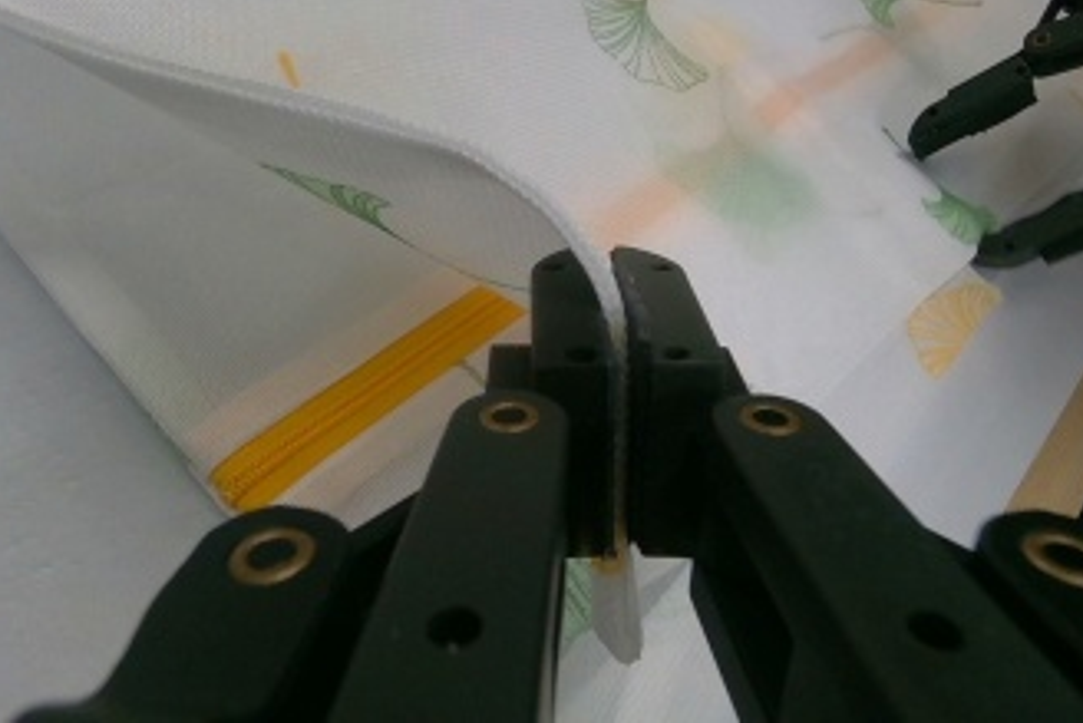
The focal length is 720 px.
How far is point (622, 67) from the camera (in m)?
0.23
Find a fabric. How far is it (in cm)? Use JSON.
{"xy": [312, 242], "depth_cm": 16.4}
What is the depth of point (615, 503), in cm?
8.9
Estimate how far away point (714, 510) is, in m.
0.08
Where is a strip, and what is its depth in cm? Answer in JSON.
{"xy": [255, 473], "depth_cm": 13.8}
